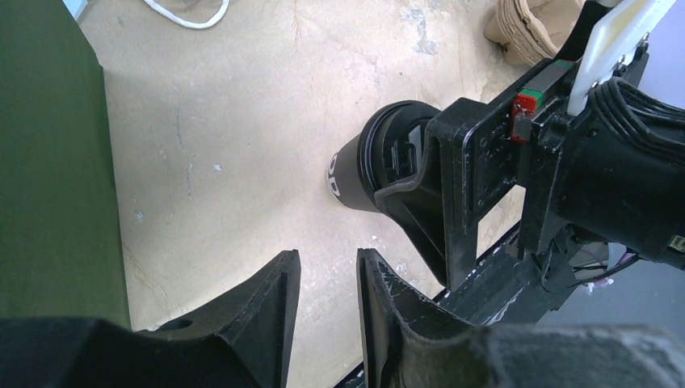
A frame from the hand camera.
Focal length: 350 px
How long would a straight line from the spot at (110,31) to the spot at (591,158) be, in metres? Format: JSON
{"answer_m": 0.336}
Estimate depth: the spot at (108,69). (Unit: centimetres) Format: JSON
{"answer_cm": 27.0}
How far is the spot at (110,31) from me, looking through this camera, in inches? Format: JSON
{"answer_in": 10.7}
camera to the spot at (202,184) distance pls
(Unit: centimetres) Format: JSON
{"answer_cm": 29.4}
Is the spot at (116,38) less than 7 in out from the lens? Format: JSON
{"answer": false}
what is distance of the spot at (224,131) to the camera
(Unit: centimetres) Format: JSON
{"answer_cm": 30.4}
